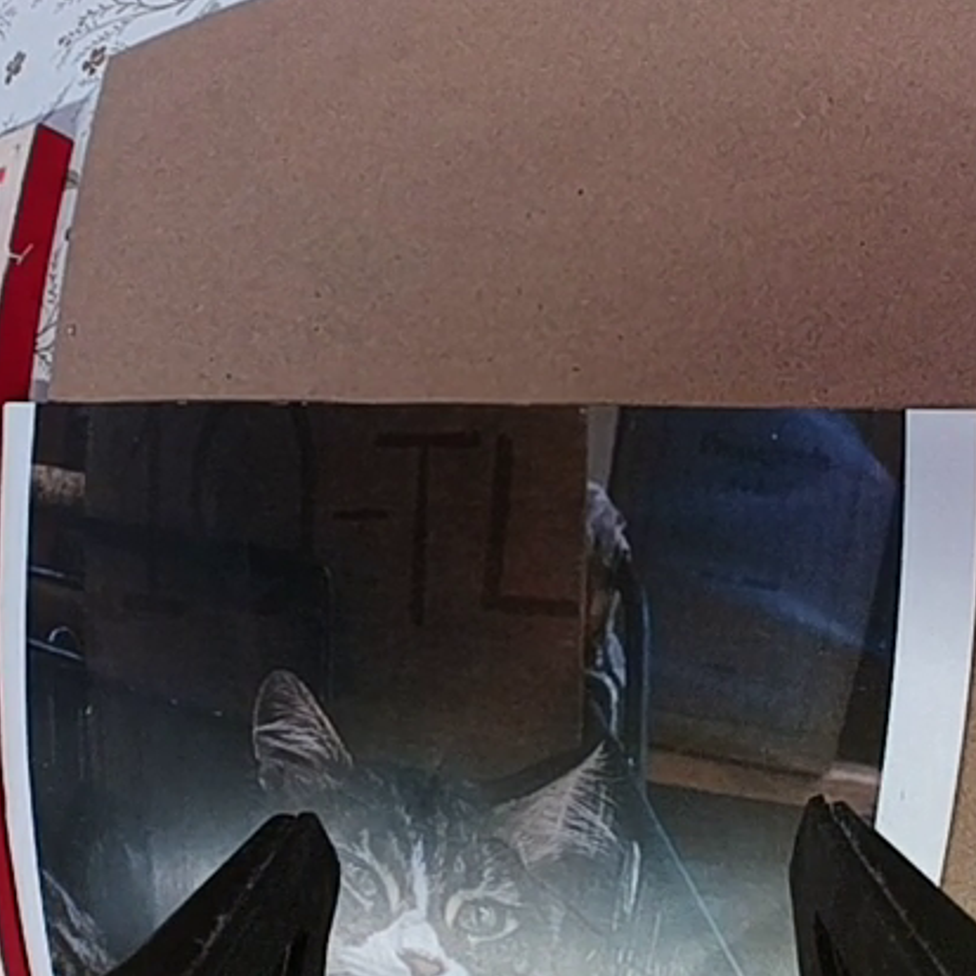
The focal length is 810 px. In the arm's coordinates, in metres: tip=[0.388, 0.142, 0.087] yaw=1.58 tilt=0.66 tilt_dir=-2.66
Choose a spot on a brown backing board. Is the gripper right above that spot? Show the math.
Brown backing board: at (703, 145)
Going straight down, the gripper lands at: (673, 728)
Offset right in the image ≈ 0.013 m
Offset up in the image ≈ 0.131 m
Image right, in the arm's axes = (cos(yaw), sin(yaw)) = (cos(1.58), sin(1.58)) = (-0.009, 1.000)
Image up, in the arm's axes = (-sin(yaw), cos(yaw)) = (-1.000, -0.009)
Move = offset right × image right + offset up × image up = 0.013 × (-0.009, 1.000) + 0.131 × (-1.000, -0.009) = (-0.131, 0.012) m
Target = tip + move = (0.388, 0.142) + (-0.131, 0.012) = (0.257, 0.154) m
Length of the move = √((-0.131)² + 0.012²) = 0.132 m
Lined up (within 0.02 m)? 0.132 ≥ 0.02, so no
